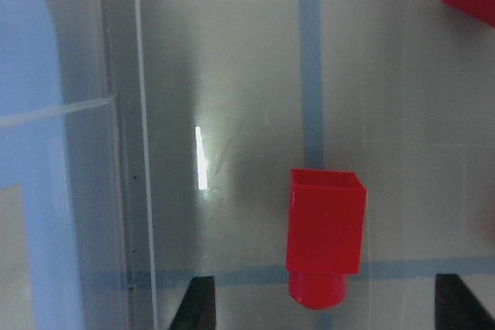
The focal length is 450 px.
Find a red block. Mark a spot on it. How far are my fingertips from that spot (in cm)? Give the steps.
Where the fingertips would meet: pixel (323, 291), depth ≈ 16.0 cm
Red block: pixel (327, 199), depth ≈ 18.6 cm
Ahead = object depth − fingertip depth = 18.6 − 16.0 = 2.6 cm
Right of the fingertips ≈ 0.4 cm
Down from the fingertips ≈ -2.9 cm
Straight-line distance = √(ahead² + right² + down²) = √(2.6² + 0.4² + (-2.9)²) = 3.9 cm
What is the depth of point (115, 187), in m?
0.22
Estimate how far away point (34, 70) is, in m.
0.17
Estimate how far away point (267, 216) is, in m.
0.23
